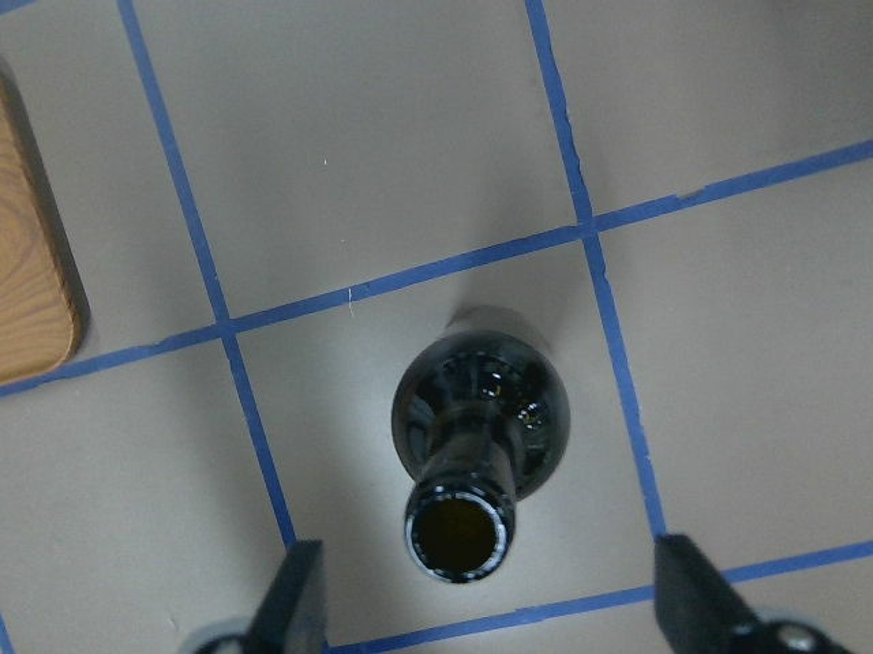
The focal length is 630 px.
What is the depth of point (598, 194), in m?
0.383
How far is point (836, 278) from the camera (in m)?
0.374
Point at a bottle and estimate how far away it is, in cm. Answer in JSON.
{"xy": [459, 448], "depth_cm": 21.0}
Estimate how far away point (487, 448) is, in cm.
21.1
